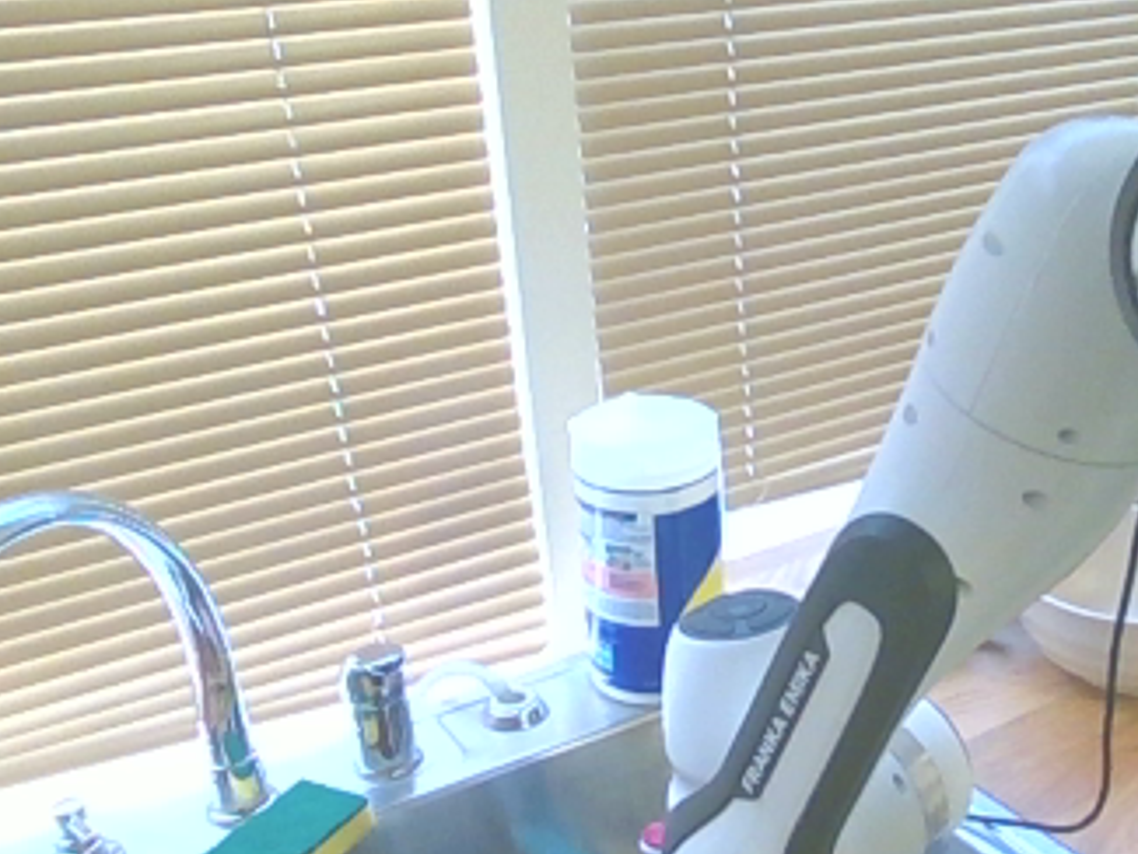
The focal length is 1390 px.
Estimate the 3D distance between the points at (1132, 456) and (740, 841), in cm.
24.5
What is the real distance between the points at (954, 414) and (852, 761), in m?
0.154
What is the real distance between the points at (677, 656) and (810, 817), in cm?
16.2
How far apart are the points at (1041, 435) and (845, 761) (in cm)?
16.3
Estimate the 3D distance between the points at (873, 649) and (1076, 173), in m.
0.203
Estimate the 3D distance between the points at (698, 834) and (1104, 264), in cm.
31.9
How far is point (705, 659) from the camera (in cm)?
73.3
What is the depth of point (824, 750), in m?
0.597
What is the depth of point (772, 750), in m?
0.612
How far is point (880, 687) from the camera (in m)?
0.573
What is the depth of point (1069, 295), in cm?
51.0
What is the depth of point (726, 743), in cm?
74.2
